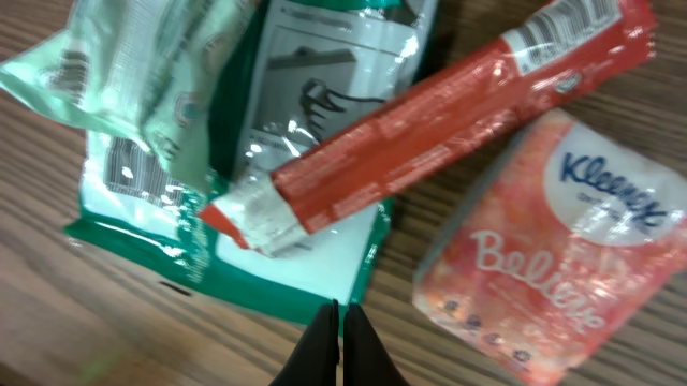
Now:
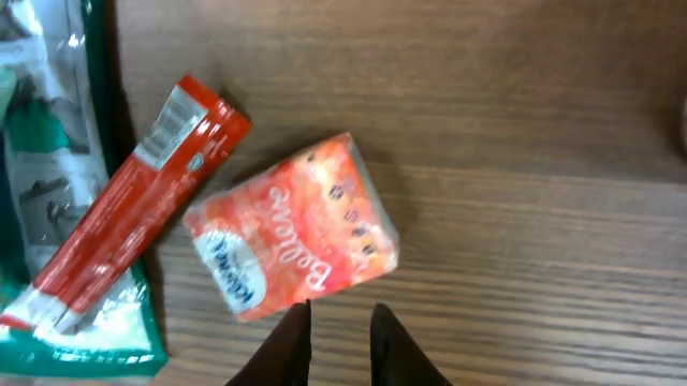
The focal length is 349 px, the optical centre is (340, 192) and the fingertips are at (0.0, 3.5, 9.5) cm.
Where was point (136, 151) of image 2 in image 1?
[508, 39]
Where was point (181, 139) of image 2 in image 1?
[577, 43]
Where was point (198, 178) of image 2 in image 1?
[550, 105]
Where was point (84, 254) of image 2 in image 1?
[357, 160]
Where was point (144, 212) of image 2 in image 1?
[460, 129]
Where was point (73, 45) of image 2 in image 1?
out of view
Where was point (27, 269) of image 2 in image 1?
[234, 158]
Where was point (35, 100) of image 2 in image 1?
out of view
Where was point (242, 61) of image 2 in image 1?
out of view
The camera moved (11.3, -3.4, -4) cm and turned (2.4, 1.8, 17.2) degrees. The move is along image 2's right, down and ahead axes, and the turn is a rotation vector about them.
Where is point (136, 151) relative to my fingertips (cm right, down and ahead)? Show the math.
In image 1: (508, 39)
Lens distortion: small
Without the rotation = (508, 39) rotated by (-2.4, -1.8, -17.2) degrees = (443, 18)
Disparity in x = 443 − 136 = 307 px
Pixels from centre = 443 − 340 = 103 px
Depth = (focal length × move right − pixels from centre × move ahead) / disparity = (349 × 11.3 − 103 × (-4)) / 307 = (3943.7 − (-412)) / 307 = 4355.7 / 307 = 14.2 cm
Right of the camera = (x − centre x) × depth / focal length = (136 − 340) × 14.2 / 349 = -8.3 cm
Down from the camera = (y − centre y) × depth / focal length = (151 − 192) × 14.2 / 349 = -1.7 cm
From the fingertips = (right, down, depth) − fingertips = (-8.3, -1.7, 14.2) − (0.0, 3.5, 9.5) = (-8.3, -5.2, 4.7) cm
Between the fingers? no
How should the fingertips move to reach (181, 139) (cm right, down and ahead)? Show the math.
In image 1: (577, 43)
Lens distortion: small
Without the rotation = (577, 43) rotated by (-2.4, -1.8, -17.2) degrees = (507, 3)
Disparity in x = 507 − 181 = 326 px
Pixels from centre = 507 − 340 = 167 px
Depth = (focal length × move right − pixels from centre × move ahead) / disparity = (349 × 11.3 − 167 × (-4)) / 326 = (3943.7 − (-668)) / 326 = 4611.7 / 326 = 14.1 cm
Right of the camera = (x − centre x) × depth / focal length = (181 − 340) × 14.1 / 349 = -6.4 cm
Down from the camera = (y − centre y) × depth / focal length = (139 − 192) × 14.1 / 349 = -2.1 cm
From the fingertips = (right, down, depth) − fingertips = (-6.4, -2.1, 14.1) − (0.0, 3.5, 9.5) = (-6.4, -5.6, 4.6) cm
Between the fingers? no
